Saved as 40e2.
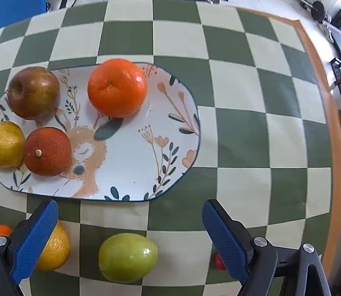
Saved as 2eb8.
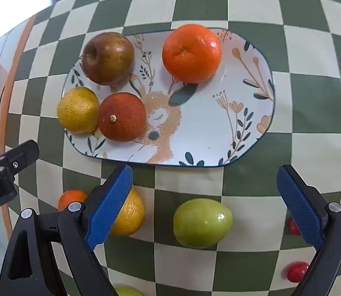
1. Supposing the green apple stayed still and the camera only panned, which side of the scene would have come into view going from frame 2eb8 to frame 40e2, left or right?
right
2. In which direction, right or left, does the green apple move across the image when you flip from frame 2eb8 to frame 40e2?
left
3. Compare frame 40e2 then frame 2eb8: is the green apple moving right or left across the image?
right
